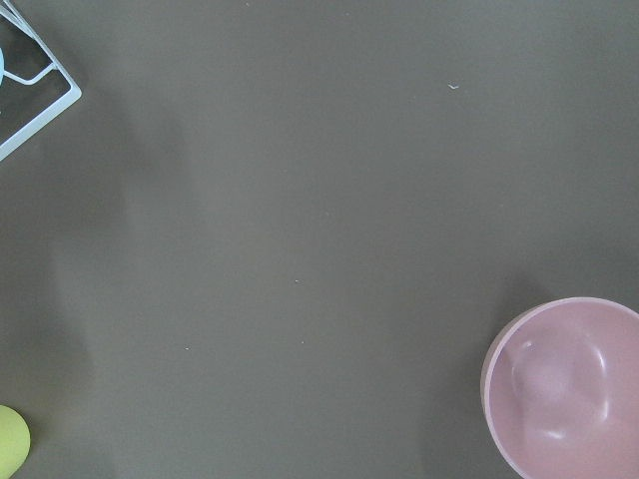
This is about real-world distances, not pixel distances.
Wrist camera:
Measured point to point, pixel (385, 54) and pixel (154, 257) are 24 centimetres apart.
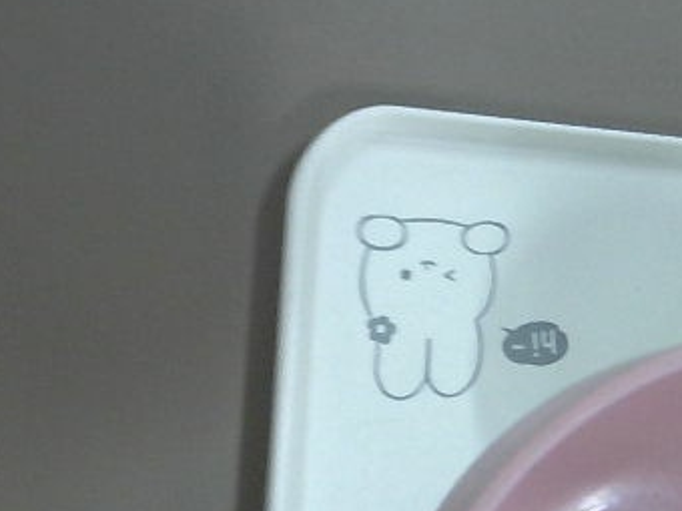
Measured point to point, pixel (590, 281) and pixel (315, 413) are 12 centimetres apart.
